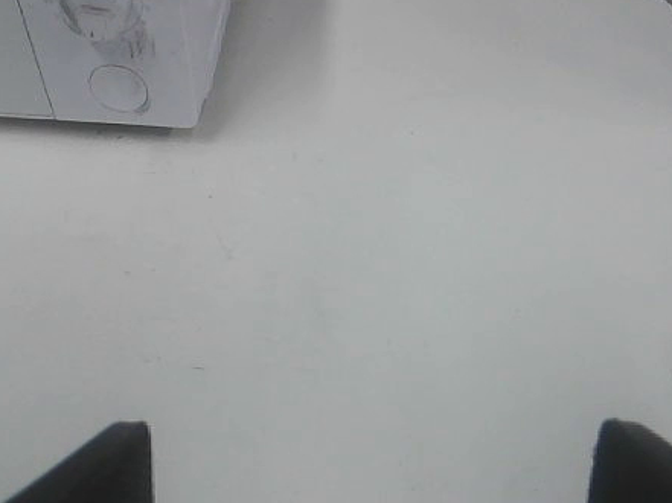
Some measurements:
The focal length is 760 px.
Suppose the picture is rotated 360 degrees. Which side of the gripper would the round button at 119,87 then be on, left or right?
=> left
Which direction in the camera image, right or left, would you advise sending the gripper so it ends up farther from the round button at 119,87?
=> right
